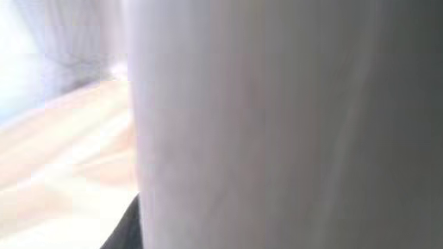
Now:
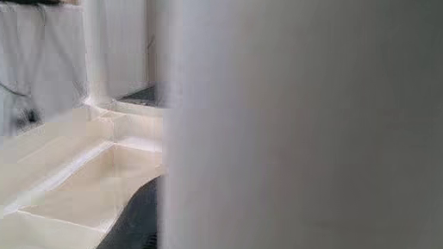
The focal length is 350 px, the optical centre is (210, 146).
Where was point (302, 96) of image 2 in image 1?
out of view
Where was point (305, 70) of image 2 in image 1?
out of view
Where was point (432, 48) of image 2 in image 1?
out of view
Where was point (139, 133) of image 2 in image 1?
hidden
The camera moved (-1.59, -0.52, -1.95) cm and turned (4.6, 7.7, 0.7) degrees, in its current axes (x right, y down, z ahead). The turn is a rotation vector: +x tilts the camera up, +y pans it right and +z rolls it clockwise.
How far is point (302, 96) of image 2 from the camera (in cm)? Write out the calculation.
Match in image 1: out of view, so can't triangulate
Depth by eye ~ 5.1 cm
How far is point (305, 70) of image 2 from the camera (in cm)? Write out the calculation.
Match in image 1: out of view, so can't triangulate
Depth by eye ~ 5.0 cm
